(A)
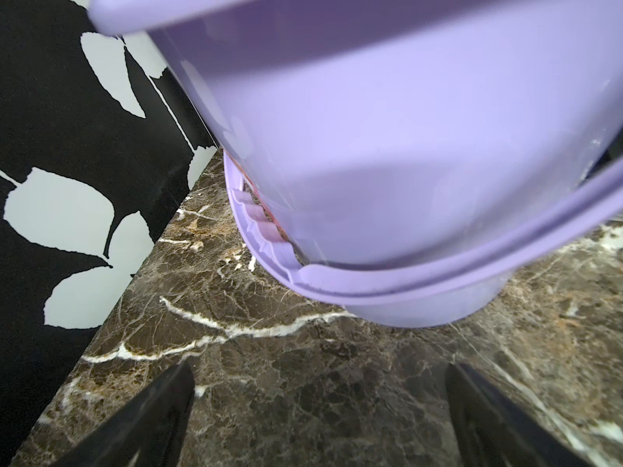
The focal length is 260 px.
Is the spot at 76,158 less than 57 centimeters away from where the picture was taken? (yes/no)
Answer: Yes
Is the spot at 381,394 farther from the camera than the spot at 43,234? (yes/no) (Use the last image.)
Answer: No
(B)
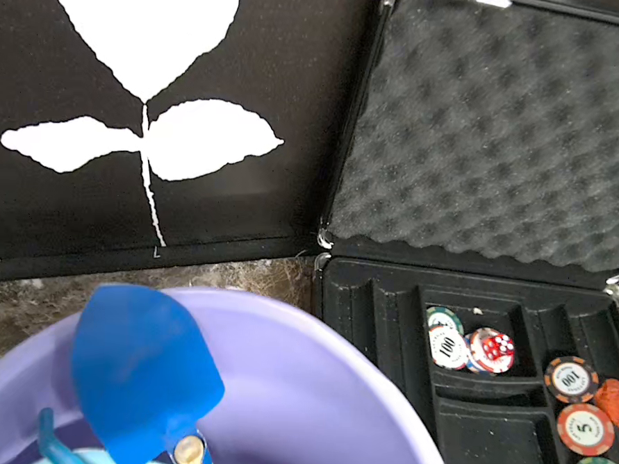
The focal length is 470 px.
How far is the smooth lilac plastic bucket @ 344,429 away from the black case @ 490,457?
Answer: Around 20.5 centimeters
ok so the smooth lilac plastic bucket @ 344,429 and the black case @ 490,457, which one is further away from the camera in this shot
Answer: The black case
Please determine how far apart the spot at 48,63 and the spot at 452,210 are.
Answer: Around 31.4 centimeters
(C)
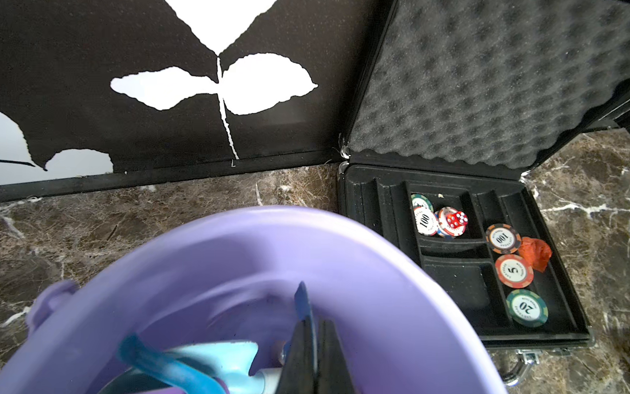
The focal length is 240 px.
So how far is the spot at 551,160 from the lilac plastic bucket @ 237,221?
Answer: Around 60.3 centimeters
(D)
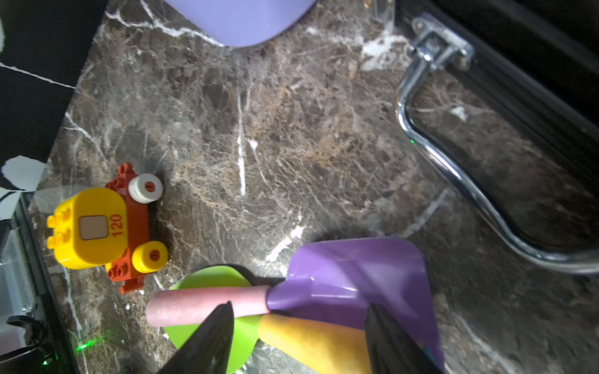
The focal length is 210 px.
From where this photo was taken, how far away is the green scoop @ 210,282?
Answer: Around 17.9 centimeters
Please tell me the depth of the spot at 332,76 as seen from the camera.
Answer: Around 15.3 centimeters
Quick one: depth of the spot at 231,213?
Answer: Around 18.4 centimeters
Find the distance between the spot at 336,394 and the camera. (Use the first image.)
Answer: Around 15.7 centimeters
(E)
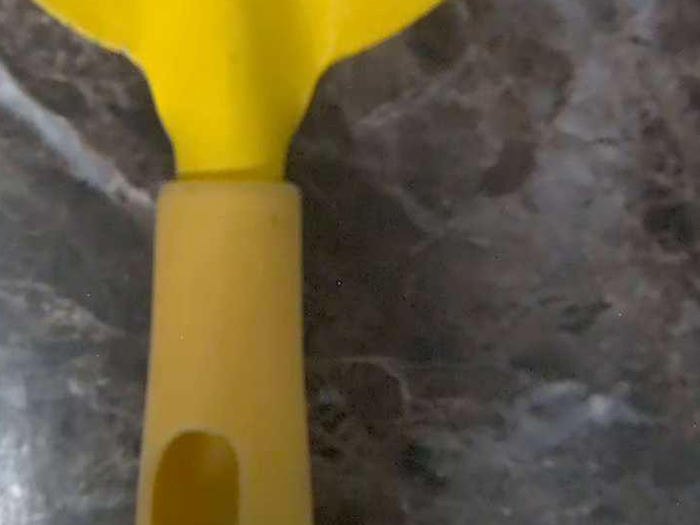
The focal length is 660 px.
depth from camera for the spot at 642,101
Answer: Around 9.8 centimeters
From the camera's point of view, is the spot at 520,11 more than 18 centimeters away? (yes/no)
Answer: No
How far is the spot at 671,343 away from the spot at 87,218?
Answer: Around 8.4 centimeters
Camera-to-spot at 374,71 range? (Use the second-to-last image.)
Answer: Around 14.1 centimeters
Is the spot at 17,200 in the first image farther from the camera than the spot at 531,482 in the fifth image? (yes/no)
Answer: Yes
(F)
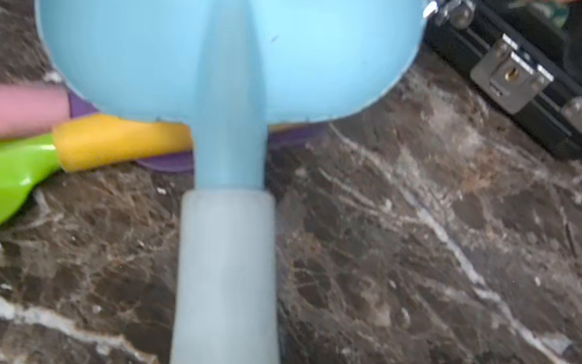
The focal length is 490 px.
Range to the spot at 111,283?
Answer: Around 16.8 centimeters
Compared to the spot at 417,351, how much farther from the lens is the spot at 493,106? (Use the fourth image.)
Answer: Around 4.0 centimeters
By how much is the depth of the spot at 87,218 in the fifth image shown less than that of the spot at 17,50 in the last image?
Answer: 11.5 centimeters
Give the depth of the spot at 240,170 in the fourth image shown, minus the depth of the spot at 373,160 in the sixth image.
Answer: -4.9 centimeters
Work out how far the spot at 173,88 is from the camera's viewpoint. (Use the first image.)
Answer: Around 39.6 centimeters
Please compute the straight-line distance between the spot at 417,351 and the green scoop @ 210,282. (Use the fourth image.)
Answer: Around 16.2 centimeters
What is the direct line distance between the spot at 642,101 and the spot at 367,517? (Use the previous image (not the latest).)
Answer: Around 6.6 centimeters
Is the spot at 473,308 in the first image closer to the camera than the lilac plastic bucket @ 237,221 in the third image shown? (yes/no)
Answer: No
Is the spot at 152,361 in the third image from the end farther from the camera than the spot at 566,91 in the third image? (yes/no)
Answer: No
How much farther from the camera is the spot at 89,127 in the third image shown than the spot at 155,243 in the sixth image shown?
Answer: 7.6 centimeters
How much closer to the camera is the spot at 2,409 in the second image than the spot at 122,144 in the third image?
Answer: 11.1 centimeters
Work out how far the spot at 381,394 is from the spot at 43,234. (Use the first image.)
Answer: Around 31.9 centimeters
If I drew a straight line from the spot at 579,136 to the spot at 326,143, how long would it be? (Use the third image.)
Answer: Around 55.9 centimeters
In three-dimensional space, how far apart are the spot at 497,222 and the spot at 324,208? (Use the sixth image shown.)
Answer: Around 8.2 centimeters
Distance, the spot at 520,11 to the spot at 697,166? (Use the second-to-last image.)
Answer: Around 3.2 centimeters
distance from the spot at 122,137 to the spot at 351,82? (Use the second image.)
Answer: Around 17.3 centimeters
